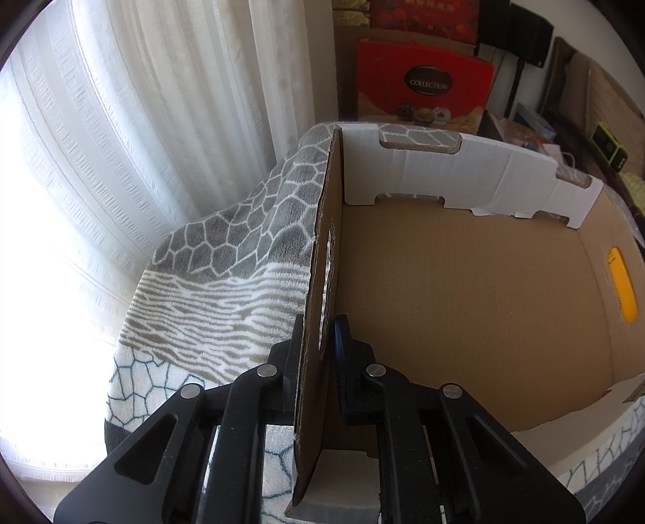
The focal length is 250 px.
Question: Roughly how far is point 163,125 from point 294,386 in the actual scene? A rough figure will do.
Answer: Close to 29 centimetres.

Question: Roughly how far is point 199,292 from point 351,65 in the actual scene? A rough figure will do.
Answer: Close to 55 centimetres.

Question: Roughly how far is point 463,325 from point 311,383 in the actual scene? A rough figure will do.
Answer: Close to 10 centimetres.

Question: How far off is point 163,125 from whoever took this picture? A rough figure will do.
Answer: 21 centimetres or so.

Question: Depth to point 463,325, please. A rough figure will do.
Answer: Looks like 12 centimetres.

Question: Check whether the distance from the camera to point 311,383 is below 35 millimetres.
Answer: no

